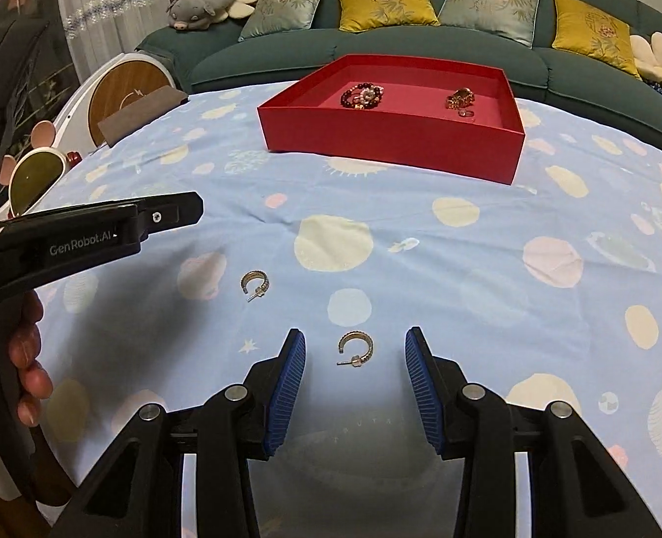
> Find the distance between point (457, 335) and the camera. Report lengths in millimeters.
Around 143 millimeters.
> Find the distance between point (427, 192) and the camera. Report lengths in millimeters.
Around 216 millimeters.
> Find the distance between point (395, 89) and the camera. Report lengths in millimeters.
Around 376 millimeters.
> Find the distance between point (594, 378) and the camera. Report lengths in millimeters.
Around 108 millimeters.
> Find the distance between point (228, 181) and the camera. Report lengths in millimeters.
Around 269 millimeters.
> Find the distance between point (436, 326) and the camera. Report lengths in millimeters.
Around 149 millimeters.
